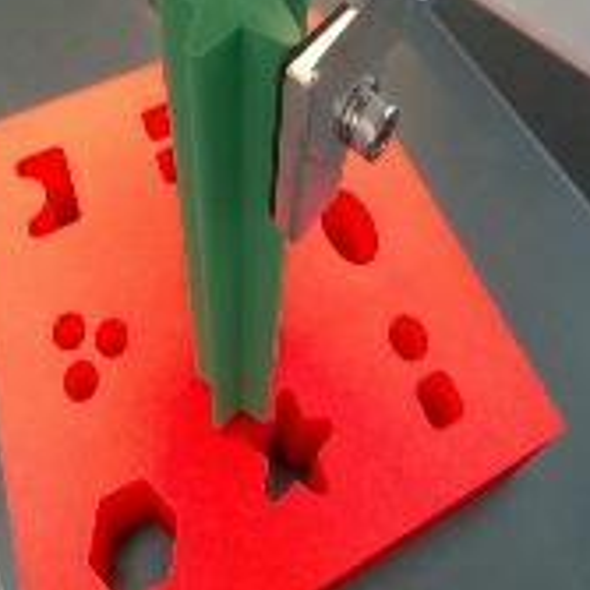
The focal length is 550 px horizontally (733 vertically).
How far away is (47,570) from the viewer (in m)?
0.20

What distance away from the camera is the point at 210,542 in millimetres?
219

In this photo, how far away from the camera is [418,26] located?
43.4 cm

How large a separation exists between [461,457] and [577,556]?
0.09 meters

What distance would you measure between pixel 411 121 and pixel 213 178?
0.28 meters

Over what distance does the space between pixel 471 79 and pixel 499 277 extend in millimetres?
129

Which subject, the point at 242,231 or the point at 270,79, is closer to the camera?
the point at 270,79

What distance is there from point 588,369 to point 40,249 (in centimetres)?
30.3

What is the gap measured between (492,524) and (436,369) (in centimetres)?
7.4

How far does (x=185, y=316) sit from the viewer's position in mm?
255

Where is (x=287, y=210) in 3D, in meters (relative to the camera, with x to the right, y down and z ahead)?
(-0.002, -0.015, 0.130)

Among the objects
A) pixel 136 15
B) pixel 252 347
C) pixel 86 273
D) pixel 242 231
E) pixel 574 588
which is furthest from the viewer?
pixel 136 15

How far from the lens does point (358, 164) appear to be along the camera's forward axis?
0.30 meters

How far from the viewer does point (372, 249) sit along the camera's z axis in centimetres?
29.3

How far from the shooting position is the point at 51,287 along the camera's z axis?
0.819ft

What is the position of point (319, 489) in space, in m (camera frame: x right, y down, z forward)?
(0.010, 0.063, 0.245)

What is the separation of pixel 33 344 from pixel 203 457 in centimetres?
8.7

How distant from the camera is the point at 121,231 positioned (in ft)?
0.88

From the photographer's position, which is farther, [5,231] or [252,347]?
[5,231]

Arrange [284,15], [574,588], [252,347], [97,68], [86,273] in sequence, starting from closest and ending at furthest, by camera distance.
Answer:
1. [284,15]
2. [252,347]
3. [86,273]
4. [574,588]
5. [97,68]

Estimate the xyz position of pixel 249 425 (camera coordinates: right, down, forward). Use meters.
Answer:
(-0.020, 0.042, 0.239)

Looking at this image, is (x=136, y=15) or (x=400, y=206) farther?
(x=136, y=15)

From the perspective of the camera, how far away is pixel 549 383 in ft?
1.08
